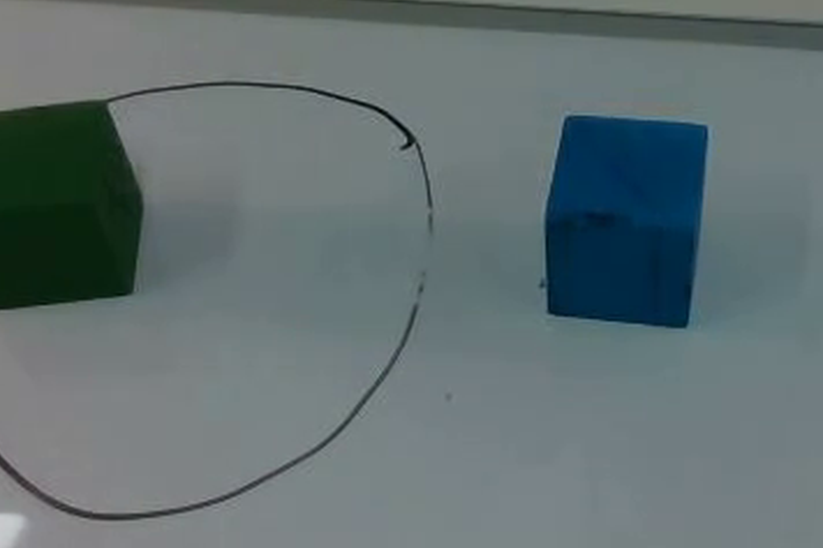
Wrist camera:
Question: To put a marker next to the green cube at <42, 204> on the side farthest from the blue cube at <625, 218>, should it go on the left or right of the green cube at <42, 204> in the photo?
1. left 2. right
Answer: 1.

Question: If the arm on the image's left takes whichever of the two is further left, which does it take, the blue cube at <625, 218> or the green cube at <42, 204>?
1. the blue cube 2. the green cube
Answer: 2.

